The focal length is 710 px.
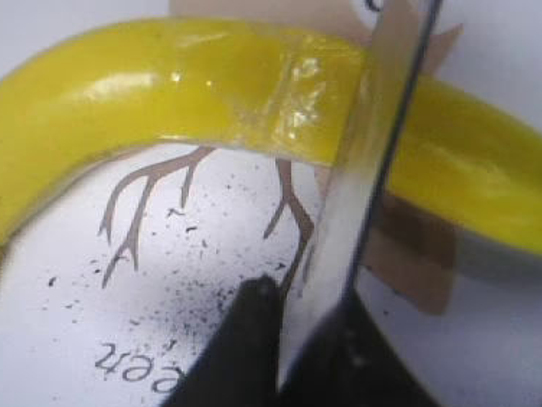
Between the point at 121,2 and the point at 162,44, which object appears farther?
the point at 121,2

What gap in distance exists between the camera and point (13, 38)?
0.207m

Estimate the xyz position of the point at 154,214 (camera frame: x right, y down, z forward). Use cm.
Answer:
(-3.3, 0.3, 20.6)

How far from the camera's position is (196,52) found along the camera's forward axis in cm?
17.0

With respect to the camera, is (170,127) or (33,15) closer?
(170,127)

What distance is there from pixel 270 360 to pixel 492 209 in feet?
0.316

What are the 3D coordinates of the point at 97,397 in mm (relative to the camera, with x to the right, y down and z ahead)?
(-50, 56, 212)

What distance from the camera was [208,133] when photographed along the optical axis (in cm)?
17.5

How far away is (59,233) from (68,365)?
0.039 meters

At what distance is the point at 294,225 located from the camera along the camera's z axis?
20.4cm

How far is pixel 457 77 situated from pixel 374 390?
13.8cm

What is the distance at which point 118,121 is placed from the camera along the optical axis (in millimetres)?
176

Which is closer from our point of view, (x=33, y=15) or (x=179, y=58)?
(x=179, y=58)

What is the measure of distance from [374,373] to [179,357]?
0.128m

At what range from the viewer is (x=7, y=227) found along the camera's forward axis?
19.5 centimetres

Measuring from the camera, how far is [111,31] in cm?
17.1

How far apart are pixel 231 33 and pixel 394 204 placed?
69mm

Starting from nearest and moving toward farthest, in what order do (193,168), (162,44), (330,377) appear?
(330,377) → (162,44) → (193,168)

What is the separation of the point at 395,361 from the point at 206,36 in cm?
10.3

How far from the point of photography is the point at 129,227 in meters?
0.206

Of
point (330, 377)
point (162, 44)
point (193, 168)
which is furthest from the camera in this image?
point (193, 168)

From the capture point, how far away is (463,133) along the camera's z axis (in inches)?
6.71

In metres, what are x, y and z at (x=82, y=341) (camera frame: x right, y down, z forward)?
(-0.054, 0.040, 0.211)
